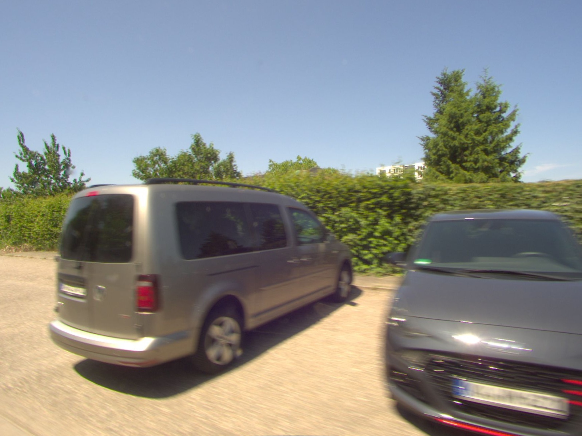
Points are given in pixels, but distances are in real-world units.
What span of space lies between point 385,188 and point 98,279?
6.80m

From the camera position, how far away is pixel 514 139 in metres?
22.3

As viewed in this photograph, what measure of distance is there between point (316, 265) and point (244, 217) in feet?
5.37

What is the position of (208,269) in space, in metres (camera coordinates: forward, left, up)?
(3.37, 0.78, -0.47)

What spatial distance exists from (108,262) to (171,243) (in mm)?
534

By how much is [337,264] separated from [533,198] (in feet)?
14.3

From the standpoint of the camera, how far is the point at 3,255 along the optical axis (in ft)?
51.2

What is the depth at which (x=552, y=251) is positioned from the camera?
3.67 meters

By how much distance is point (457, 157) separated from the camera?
77.0 ft

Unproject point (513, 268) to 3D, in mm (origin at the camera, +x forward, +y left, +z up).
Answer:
(2872, -1795, -394)

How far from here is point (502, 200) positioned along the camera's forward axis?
24.0 feet

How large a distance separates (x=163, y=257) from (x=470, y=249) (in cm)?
326

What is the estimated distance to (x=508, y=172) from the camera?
22.4m

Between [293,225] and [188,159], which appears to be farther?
[188,159]

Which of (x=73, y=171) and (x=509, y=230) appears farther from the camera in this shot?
(x=73, y=171)

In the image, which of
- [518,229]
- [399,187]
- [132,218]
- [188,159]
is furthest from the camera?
[188,159]

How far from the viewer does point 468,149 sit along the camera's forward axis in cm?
2309

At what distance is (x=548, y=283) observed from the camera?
2.56 m

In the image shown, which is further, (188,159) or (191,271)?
(188,159)

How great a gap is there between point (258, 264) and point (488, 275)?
2.28 meters

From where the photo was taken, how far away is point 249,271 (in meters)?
3.82

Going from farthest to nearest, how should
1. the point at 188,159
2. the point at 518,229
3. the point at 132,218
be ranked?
the point at 188,159
the point at 518,229
the point at 132,218

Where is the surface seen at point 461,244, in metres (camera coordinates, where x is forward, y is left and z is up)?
(4.14, -1.98, -0.30)
